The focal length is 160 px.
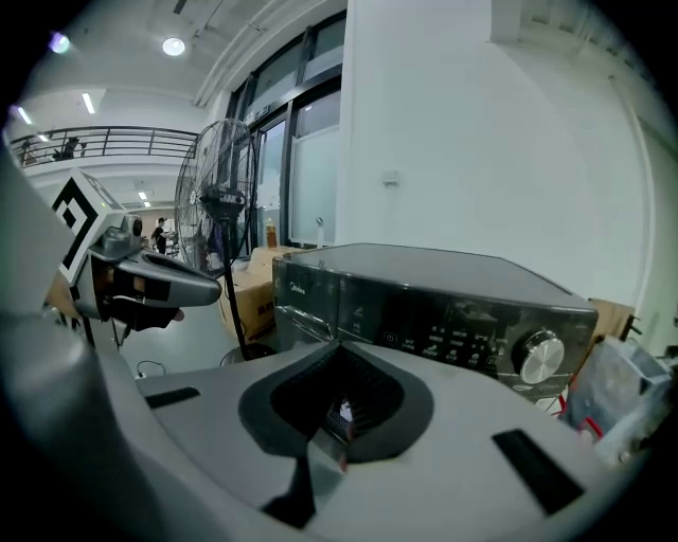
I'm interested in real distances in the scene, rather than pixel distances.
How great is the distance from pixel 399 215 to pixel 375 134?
556mm

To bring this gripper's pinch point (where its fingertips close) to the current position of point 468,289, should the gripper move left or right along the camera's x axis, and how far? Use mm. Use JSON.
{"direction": "right", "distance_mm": 159}

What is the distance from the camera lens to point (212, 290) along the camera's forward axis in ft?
0.489

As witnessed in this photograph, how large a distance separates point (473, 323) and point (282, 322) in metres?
0.370

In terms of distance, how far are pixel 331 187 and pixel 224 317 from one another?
159.9cm

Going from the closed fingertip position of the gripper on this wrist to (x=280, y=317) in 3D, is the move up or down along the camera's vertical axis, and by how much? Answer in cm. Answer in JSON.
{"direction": "down", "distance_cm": 7.3}

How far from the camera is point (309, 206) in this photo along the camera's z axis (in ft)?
5.503

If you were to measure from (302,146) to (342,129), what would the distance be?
917 mm

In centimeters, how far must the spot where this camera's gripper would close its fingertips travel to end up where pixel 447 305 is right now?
13.4

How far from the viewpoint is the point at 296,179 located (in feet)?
5.632

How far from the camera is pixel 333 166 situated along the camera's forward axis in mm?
1422

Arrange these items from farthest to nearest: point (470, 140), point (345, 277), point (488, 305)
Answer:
1. point (470, 140)
2. point (345, 277)
3. point (488, 305)

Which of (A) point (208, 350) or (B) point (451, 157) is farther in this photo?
(A) point (208, 350)

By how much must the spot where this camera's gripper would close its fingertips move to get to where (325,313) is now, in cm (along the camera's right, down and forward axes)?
(-2.2, 2.9, 15.4)

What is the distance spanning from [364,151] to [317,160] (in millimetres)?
829

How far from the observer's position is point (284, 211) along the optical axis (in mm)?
1780

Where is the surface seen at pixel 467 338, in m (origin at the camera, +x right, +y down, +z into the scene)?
(0.143, 0.084, 0.147)

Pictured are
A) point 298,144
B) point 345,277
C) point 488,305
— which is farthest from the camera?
point 298,144

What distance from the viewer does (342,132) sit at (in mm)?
935

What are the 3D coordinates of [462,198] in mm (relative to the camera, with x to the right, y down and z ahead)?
(615, -344, 677)

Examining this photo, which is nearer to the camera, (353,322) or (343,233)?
(353,322)

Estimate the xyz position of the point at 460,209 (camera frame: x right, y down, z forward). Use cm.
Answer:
(60.5, -29.0, 69.4)

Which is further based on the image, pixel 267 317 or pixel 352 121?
pixel 267 317

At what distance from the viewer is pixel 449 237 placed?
2.465ft

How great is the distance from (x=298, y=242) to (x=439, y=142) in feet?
5.424

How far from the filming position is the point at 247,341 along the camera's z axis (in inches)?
42.39

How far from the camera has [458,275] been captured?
22.6 cm
